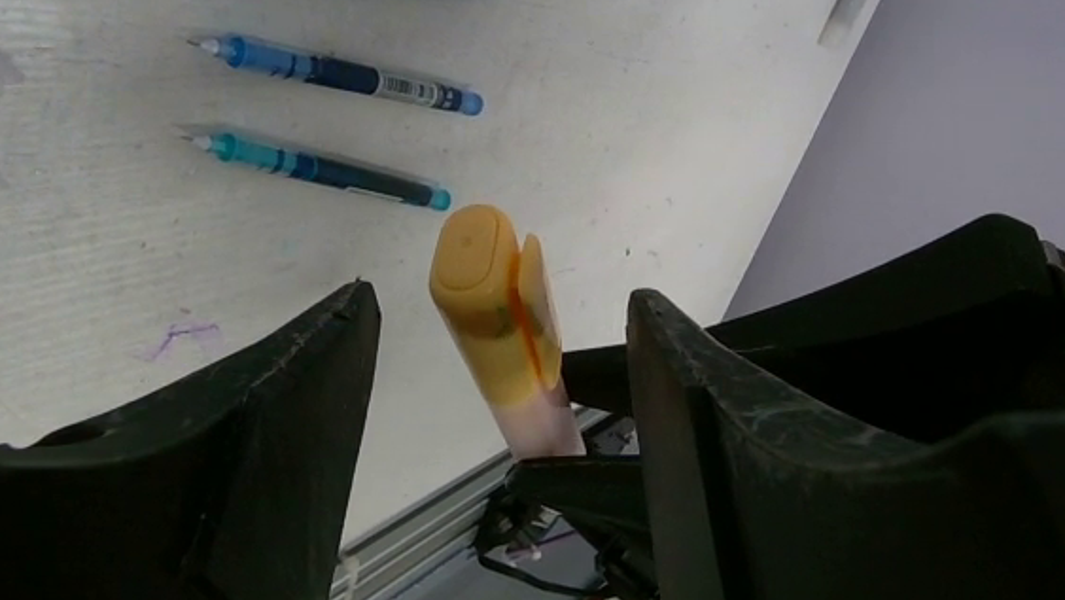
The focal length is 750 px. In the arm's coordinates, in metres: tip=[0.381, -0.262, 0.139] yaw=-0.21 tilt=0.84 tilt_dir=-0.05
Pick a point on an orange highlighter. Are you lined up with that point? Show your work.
Orange highlighter: pixel (488, 282)
Spot straight below the gripper: (500, 302)
Gap right in the image ~ -0.009 m
Gap up in the image ~ 0.019 m
Image right, in the arm's axes = (cos(yaw), sin(yaw)) = (cos(-0.21), sin(-0.21)) = (0.978, -0.208)
Image up, in the arm's axes = (-sin(yaw), cos(yaw)) = (0.208, 0.978)
Move = gap right * image right + gap up * image up = -0.009 * (0.978, -0.208) + 0.019 * (0.208, 0.978) = (-0.005, 0.020) m
New position = tip + move = (0.381, -0.262) + (-0.005, 0.020) = (0.376, -0.242) m
Length of the move = sqrt((-0.005)**2 + 0.020**2) = 0.021 m
Lined up (within 0.02 m)? 0.021 >= 0.02, so no
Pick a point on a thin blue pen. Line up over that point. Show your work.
Thin blue pen: pixel (244, 52)
Spot straight below the gripper: (500, 302)
Gap right in the image ~ 0.013 m, ignoring height (the point only appears left of the landing spot because of the viewpoint)
Gap up in the image ~ 0.006 m
Image right, in the arm's axes = (cos(yaw), sin(yaw)) = (cos(-0.21), sin(-0.21)) = (0.978, -0.208)
Image up, in the arm's axes = (-sin(yaw), cos(yaw)) = (0.208, 0.978)
Move = gap right * image right + gap up * image up = 0.013 * (0.978, -0.208) + 0.006 * (0.208, 0.978) = (0.014, 0.003) m
New position = tip + move = (0.381, -0.262) + (0.014, 0.003) = (0.395, -0.259) m
Length of the move = sqrt(0.014**2 + 0.003**2) = 0.014 m
Lined up to begin with (within 0.02 m)? 0.014 < 0.02, so yes
